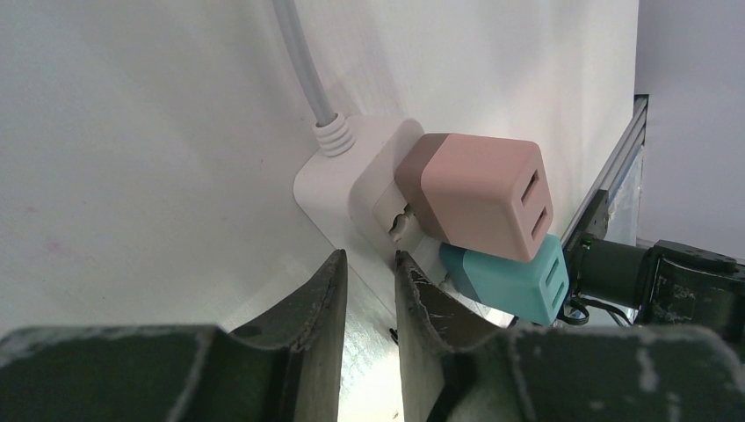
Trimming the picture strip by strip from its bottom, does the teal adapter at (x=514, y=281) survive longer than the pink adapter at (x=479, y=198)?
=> no
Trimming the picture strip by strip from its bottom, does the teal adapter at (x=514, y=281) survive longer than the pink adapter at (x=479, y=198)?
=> no
